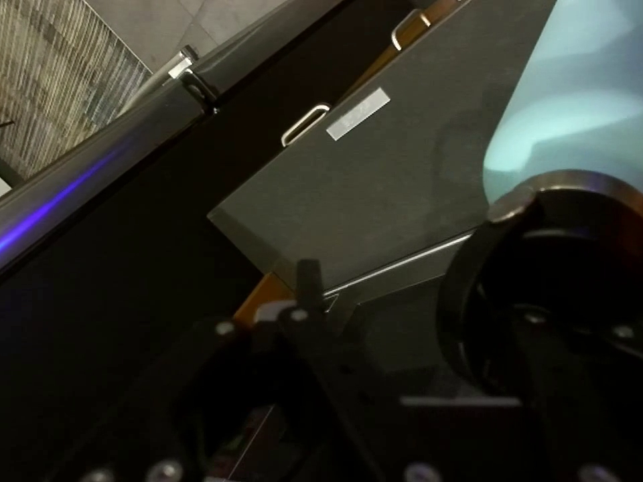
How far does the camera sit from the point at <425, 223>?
approx. 49.3 centimeters
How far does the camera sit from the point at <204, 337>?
approx. 11.4 centimeters
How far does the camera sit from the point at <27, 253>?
approx. 53.7 centimeters
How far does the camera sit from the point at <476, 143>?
approx. 41.2 centimeters
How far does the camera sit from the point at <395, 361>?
approx. 38.5 centimeters
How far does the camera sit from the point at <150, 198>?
approx. 63.3 centimeters
